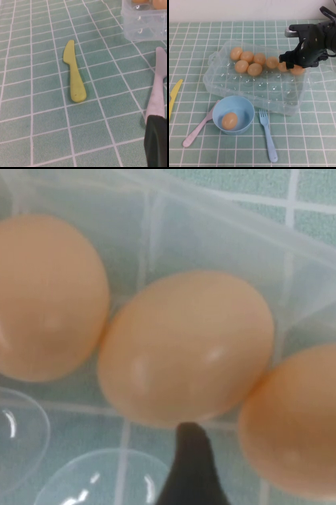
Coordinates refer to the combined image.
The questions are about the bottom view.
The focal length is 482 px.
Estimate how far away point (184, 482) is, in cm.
8.4
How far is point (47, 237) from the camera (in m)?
0.138
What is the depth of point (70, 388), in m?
0.172
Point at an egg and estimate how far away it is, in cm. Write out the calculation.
Position in the image: (313, 418)
Opposite edges: (312, 347), (312, 499)
Apparent size = 499 - 347 = 152 px
Actual size ~ 4.3 cm
Depth = focal length * actual size / apparent size = 482 * 4.3 / 152 = 13.6 cm
